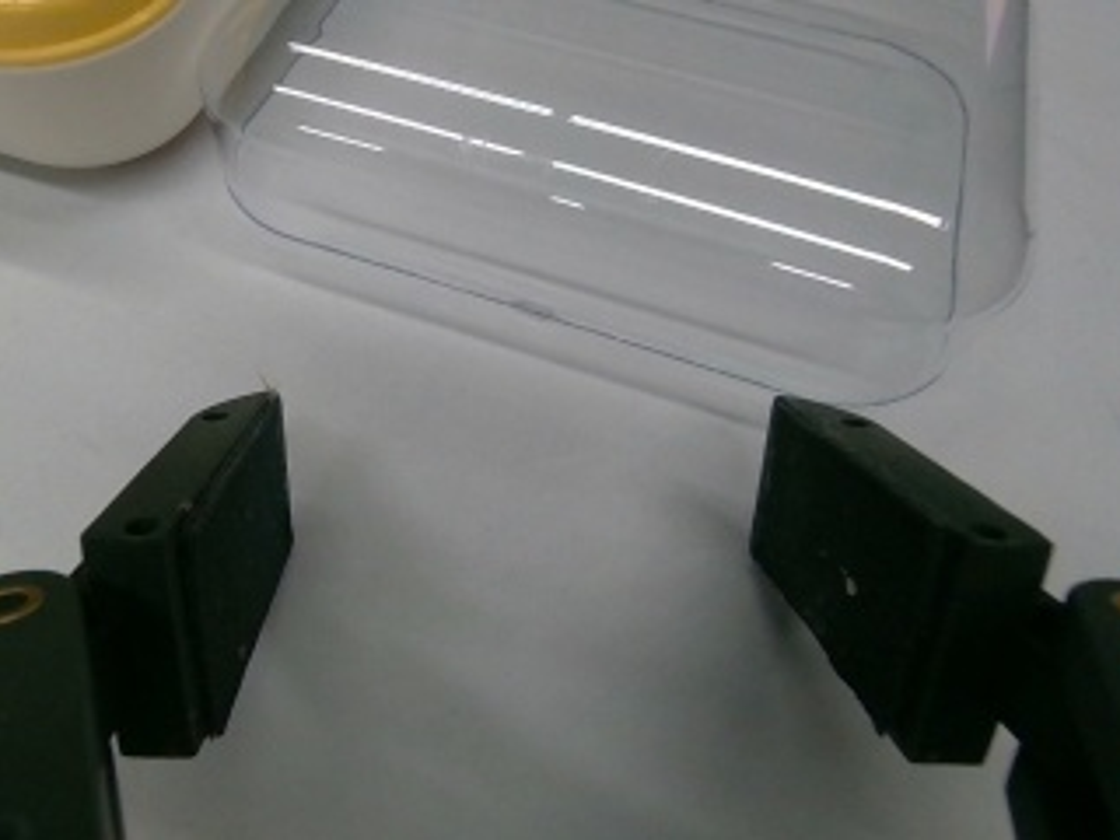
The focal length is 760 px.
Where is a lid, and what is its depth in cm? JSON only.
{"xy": [708, 180], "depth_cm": 13.9}
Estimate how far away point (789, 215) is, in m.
0.14
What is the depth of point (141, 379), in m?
0.12
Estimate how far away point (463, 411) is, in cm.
11.5
